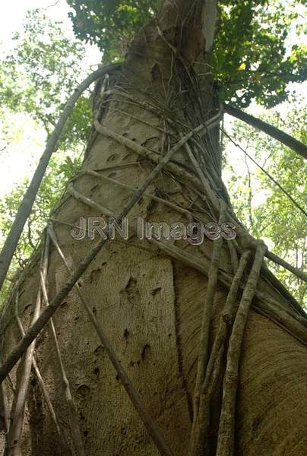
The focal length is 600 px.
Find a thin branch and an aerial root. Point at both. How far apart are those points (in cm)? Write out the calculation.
Thin branch: at (217, 360), depth: about 370.7 cm
Aerial root: at (235, 359), depth: about 364.5 cm
Difference in the image plane: about 10.1 cm
Depth difference = 370.7 - 364.5 = 6.2 cm
Distance = sqrt(difference in the image plane^2 + depth difference^2) = sqrt(10.1^2 + 6.2^2) = 11.9 cm
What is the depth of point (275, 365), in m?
3.63
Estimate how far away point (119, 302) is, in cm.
473.5
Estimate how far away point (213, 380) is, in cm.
361.5
